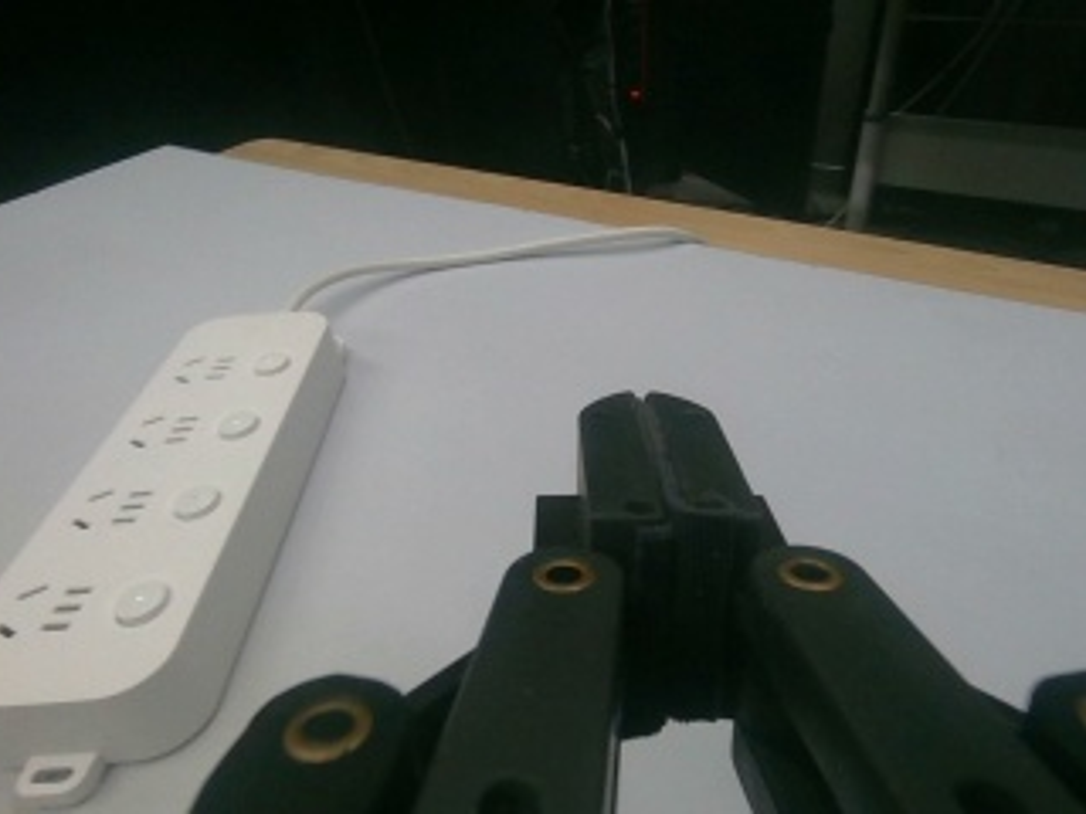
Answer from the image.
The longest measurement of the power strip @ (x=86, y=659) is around 7.9 inches.
